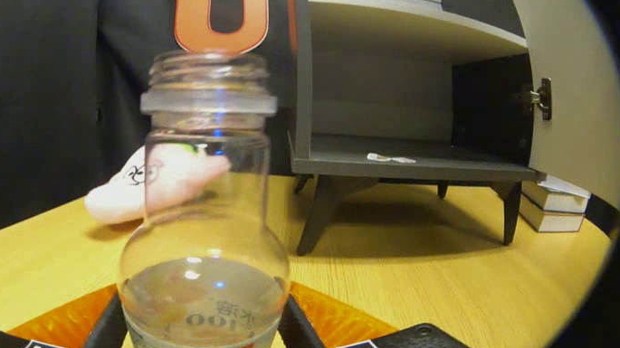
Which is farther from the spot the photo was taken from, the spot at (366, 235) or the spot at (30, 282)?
the spot at (366, 235)
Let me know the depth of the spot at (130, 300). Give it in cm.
around 7.9 centimeters
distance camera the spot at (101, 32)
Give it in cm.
around 60.5 centimeters
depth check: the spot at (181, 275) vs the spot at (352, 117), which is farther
the spot at (352, 117)
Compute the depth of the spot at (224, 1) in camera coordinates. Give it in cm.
around 63.4 centimeters
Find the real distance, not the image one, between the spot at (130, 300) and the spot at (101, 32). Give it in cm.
around 93.1 centimeters
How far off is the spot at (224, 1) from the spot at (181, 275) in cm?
around 81.2 centimeters
